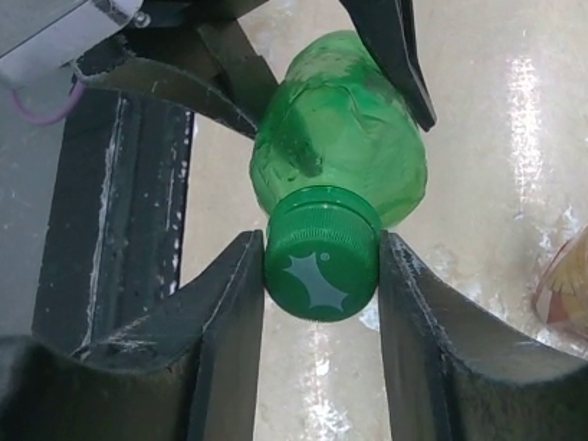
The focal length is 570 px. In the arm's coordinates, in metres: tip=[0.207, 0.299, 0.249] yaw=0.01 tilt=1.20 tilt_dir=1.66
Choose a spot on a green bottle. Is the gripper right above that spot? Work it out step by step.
Green bottle: at (337, 168)
Going straight down, the gripper lands at: (322, 244)
Offset right in the image ≈ 0.002 m
Offset up in the image ≈ 0.024 m
Image right, in the arm's axes = (cos(yaw), sin(yaw)) = (cos(0.01), sin(0.01)) = (1.000, 0.010)
Image up, in the arm's axes = (-sin(yaw), cos(yaw)) = (-0.010, 1.000)
Move = offset right × image right + offset up × image up = 0.002 × (1.000, 0.010) + 0.024 × (-0.010, 1.000) = (0.002, 0.024) m
Goal = tip + move = (0.207, 0.299) + (0.002, 0.024) = (0.209, 0.323) m
Distance to move = √(0.002² + 0.024²) = 0.024 m
Lined up (within 0.02 m)? 0.024 ≥ 0.02, so no
